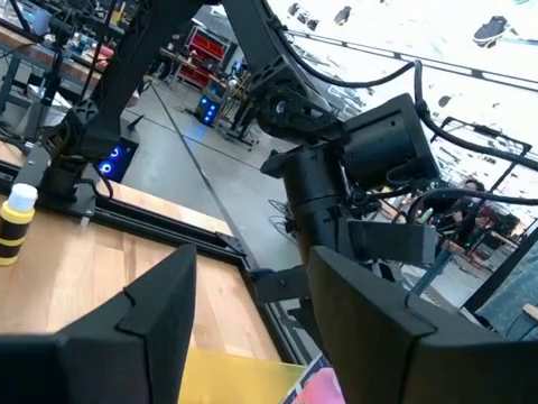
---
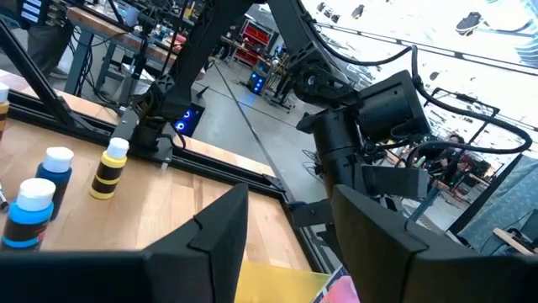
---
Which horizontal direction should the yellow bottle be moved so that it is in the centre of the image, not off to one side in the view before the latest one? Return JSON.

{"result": "right"}

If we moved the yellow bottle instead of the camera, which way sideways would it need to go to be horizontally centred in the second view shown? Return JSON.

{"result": "right"}

